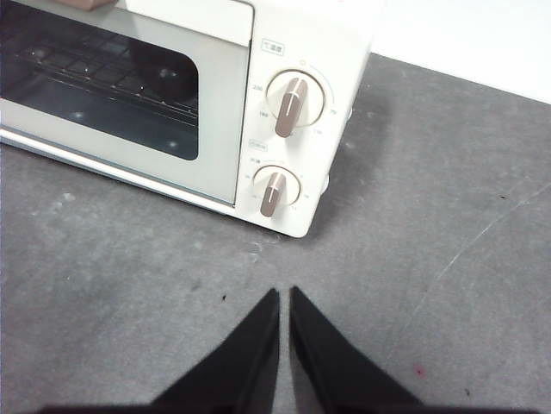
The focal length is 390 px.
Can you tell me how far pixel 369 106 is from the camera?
545 millimetres

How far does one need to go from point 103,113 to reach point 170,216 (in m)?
0.10

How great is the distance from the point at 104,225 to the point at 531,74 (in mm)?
651

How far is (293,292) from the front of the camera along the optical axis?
12.5cm

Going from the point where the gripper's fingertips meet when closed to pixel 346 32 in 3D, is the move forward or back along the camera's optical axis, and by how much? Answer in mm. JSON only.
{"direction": "forward", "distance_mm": 78}

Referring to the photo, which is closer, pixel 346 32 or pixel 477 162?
pixel 346 32

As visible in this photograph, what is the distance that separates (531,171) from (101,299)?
0.51 metres

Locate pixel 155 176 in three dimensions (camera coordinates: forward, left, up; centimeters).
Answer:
(33.2, 10.8, 2.5)

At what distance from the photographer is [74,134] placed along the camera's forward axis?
12.81 inches

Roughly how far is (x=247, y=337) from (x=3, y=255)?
11.75 inches

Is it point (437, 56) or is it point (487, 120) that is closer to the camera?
point (487, 120)

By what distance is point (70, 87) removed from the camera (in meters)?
0.29

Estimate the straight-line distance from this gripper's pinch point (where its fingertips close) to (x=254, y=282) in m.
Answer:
0.20

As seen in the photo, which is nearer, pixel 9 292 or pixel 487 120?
pixel 9 292

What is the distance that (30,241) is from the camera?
31.5cm

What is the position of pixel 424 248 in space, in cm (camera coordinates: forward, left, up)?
(37.9, -13.8, -4.2)

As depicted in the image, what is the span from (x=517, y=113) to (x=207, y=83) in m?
0.54

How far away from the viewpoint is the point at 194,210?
14.40 inches

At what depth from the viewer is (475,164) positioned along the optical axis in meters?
0.49

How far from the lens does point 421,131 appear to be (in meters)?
0.52

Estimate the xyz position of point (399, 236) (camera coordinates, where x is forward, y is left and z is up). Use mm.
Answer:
(385, -116, -31)

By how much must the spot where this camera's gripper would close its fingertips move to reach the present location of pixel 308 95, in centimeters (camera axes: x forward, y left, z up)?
(10.8, -1.5, 9.5)

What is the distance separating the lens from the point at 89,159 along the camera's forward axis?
0.34 m

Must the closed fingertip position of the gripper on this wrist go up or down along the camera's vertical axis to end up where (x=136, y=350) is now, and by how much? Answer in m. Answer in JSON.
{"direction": "down", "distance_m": 0.071}

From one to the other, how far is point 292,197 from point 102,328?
0.17 m

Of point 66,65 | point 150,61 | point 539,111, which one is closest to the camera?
point 150,61

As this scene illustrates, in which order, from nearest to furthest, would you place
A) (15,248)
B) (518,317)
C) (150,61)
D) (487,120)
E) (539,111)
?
1. (150,61)
2. (15,248)
3. (518,317)
4. (487,120)
5. (539,111)
